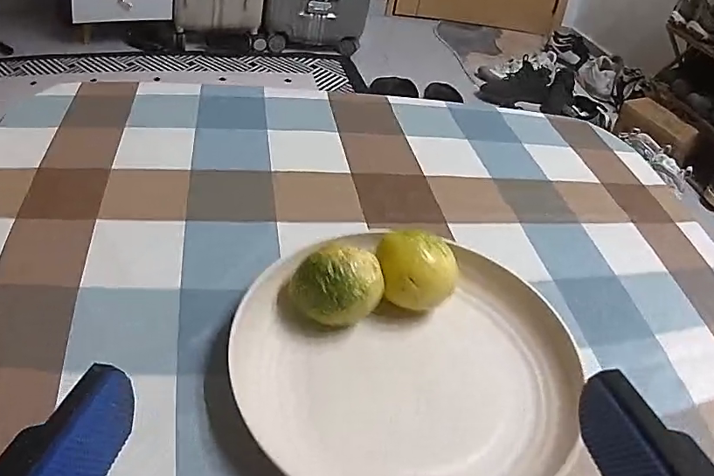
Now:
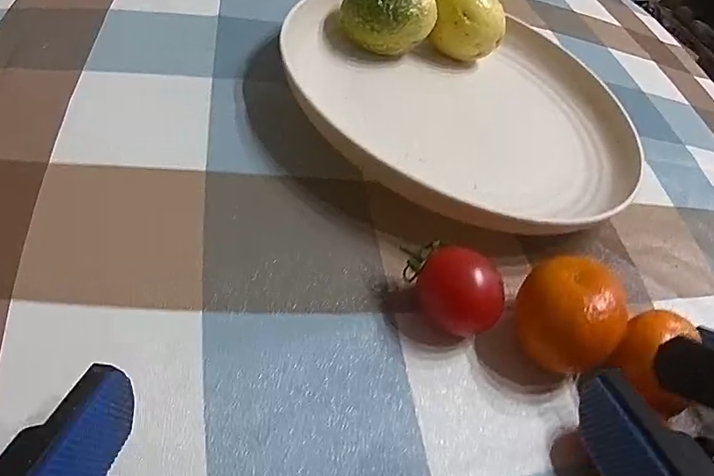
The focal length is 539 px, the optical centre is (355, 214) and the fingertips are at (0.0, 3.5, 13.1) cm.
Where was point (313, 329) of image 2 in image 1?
out of view
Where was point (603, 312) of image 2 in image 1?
out of view
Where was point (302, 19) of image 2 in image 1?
[254, 304]
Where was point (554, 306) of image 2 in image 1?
out of view
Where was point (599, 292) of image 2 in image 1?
out of view
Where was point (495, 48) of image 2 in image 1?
[450, 294]
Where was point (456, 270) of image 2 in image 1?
out of view
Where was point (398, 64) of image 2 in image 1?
[351, 333]
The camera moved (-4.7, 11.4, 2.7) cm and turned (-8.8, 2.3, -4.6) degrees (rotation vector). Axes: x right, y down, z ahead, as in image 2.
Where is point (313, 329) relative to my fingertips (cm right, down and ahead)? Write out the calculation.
Match in image 1: out of view, so can't triangulate
Estimated depth: about 19.2 cm
Right of the camera = (x - centre x) * depth / focal length = (313 - 355) * 19.2 / 539 = -1.5 cm
Down from the camera = (y - centre y) * depth / focal length = (329 - 214) * 19.2 / 539 = 4.1 cm
Offset = (right, down, depth) - fingertips = (-1.5, 4.1, 19.2) - (0.0, 3.5, 13.1) = (-1.5, 0.6, 6.1) cm
Between the fingers? no
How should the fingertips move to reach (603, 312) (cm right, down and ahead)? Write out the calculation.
Match in image 1: out of view, so can't triangulate
Estimated depth: about 18.3 cm
Right of the camera: about 9.2 cm
Down from the camera: about 3.7 cm
Offset = (right, down, depth) - fingertips = (9.2, 3.7, 18.3) - (0.0, 3.5, 13.1) = (9.2, 0.2, 5.2) cm
Between the fingers? no
